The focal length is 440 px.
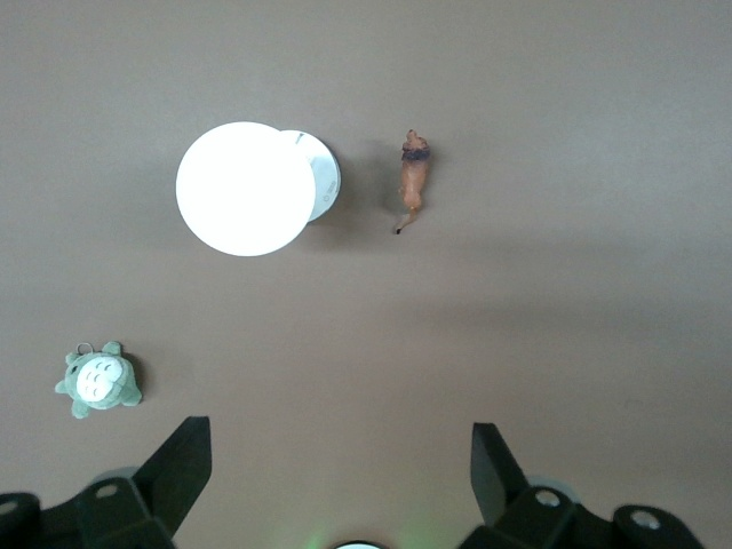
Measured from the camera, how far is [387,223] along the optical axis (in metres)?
0.604

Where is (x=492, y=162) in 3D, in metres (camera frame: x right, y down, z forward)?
(0.162, -0.154, 0.585)

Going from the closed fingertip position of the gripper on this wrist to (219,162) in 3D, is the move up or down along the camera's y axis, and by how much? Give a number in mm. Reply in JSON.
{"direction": "up", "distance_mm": 160}

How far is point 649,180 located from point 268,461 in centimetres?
67.7

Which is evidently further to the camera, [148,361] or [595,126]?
[148,361]

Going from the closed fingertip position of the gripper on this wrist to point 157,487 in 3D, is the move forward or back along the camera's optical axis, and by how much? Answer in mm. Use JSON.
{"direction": "back", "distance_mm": 49}

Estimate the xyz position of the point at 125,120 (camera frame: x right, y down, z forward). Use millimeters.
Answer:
(-323, -210, 582)

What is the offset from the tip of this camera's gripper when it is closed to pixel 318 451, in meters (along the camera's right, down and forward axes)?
(-0.068, 0.200, 0.511)

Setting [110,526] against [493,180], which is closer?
[110,526]

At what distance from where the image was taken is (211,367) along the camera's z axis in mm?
652

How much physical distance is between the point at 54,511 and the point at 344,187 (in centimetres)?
52.3

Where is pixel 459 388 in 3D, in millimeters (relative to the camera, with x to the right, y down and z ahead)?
(131, 160, 649)

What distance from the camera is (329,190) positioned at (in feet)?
1.857

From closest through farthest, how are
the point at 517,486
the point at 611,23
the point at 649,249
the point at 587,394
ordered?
the point at 517,486 → the point at 611,23 → the point at 649,249 → the point at 587,394

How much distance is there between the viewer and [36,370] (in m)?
0.658

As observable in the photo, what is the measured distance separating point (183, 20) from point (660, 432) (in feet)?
2.883

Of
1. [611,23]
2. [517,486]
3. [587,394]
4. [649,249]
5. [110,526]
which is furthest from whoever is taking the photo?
[587,394]

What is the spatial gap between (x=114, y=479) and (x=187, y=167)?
310mm

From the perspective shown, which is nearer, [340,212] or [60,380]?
[340,212]

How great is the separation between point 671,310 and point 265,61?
64.8cm

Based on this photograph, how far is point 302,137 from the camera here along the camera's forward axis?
1.808ft

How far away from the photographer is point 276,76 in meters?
0.567

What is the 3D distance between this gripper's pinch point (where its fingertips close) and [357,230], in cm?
46.1

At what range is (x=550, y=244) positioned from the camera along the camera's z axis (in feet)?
1.983

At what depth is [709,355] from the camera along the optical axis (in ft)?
2.072

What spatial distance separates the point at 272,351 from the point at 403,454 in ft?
0.829

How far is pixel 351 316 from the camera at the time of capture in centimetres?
63.1
